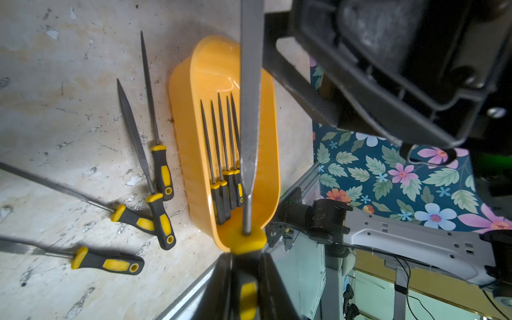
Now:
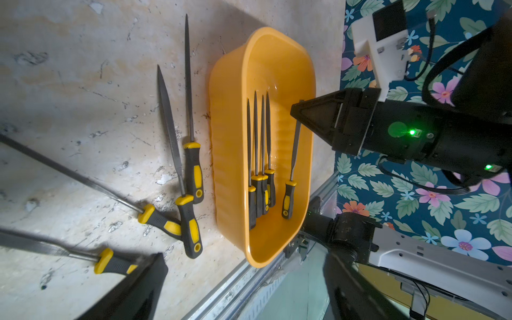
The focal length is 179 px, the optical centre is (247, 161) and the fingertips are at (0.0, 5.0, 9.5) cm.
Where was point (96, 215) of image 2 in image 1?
[69, 217]
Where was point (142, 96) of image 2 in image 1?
[104, 107]
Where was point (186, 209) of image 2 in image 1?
[156, 205]
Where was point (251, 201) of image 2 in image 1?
[223, 194]
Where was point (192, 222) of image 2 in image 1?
[163, 216]
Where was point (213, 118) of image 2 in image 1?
[176, 121]
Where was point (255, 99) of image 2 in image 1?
[219, 100]
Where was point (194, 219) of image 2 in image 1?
[165, 214]
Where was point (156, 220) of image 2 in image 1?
[128, 218]
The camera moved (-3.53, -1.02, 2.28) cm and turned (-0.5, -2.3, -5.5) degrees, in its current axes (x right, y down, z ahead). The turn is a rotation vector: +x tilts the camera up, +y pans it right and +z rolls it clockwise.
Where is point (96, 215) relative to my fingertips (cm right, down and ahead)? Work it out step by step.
In image 1: (69, 217)
Lens distortion: small
With the camera's turn undone = (69, 217) rotated by (0.5, 2.3, 5.5) degrees = (79, 197)
Parallax in y = 197 − 215 = -18 px
Pixels from centre = 197 − 161 = 36 px
Depth = (focal length × move down − pixels from centre × move ahead) / parallax = (179 × (-1.02) − 36 × 2.28) / (-18) = (-182.58 − 82.08) / (-18) = -264.66 / (-18) = 14.7 cm
Right of the camera ≈ -12.4 cm
Down from the camera ≈ 4.2 cm
Offset = (right, down, depth) − fingertips = (-12.4, 4.2, 14.7) − (0.0, 5.0, 9.5) = (-12.4, -0.8, 5.2) cm
Between the fingers? no
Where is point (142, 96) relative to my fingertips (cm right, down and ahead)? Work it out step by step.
In image 1: (104, 107)
Lens distortion: small
With the camera's turn undone = (104, 107) rotated by (0.5, 2.3, 5.5) degrees = (121, 94)
Parallax in x = 121 − 142 = -21 px
Pixels from centre = 121 − 247 = -126 px
Depth = (focal length × move right − pixels from centre × move ahead) / parallax = (179 × (-3.53) − (-126) × 2.28) / (-21) = (-631.87 − (-287.28)) / (-21) = -344.59 / (-21) = 16.4 cm
Right of the camera ≈ -9.7 cm
Down from the camera ≈ -5.6 cm
Offset = (right, down, depth) − fingertips = (-9.7, -5.6, 16.4) − (0.0, 5.0, 9.5) = (-9.7, -10.6, 6.9) cm
Between the fingers? no
